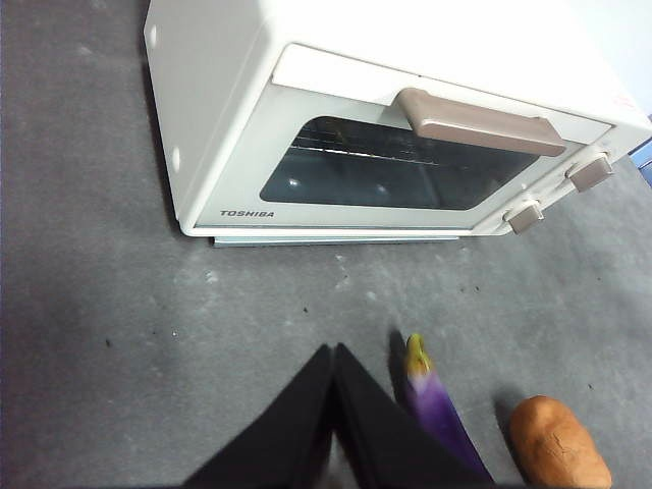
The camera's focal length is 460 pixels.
Question: quick q: the eggplant at [438, 401] under 30 inches from the cam? Write 1 for yes and 0 for no.
Answer: 1

Question: quick q: point [481, 249] under 40 inches from the cam? Write 1 for yes and 0 for no.
Answer: 1

Question: quick q: point [41, 418] under 4 inches from the cam? Write 1 for yes and 0 for no.
Answer: 0

Question: quick q: point [530, 220] under 30 inches from the cam? Write 1 for yes and 0 for no.
Answer: 1

Question: quick q: point [456, 208] under 30 inches from the cam? Write 1 for yes and 0 for no.
Answer: 1

Question: quick q: point [496, 138] under 20 inches from the cam? Write 1 for yes and 0 for no.
Answer: 1

Question: From where the camera sits, does point [425, 106] lie nearer than point [175, 268]? Write 1 for yes and 0 for no.
Answer: 1

Question: What is the Euclidean distance between point [41, 418] and the eggplant at [438, 401], in inches?
Answer: 10.8 inches

